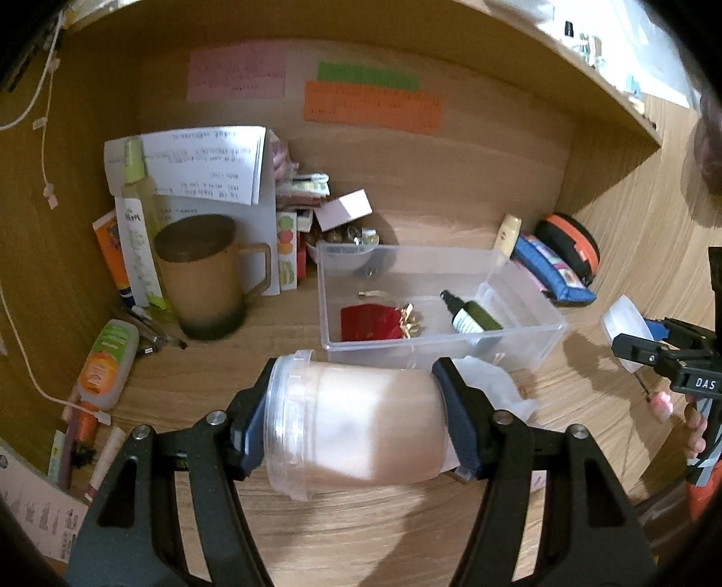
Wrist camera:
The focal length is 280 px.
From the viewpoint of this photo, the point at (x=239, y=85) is 277 millimeters away.
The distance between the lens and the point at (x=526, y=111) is 351 millimeters.
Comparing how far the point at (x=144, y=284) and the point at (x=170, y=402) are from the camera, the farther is the point at (x=144, y=284).
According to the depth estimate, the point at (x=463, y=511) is 155 millimeters from the camera.
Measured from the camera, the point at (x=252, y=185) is 212 millimeters away.
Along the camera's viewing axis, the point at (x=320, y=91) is 310 millimeters out.
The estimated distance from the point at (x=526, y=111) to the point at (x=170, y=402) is 658 millimeters.
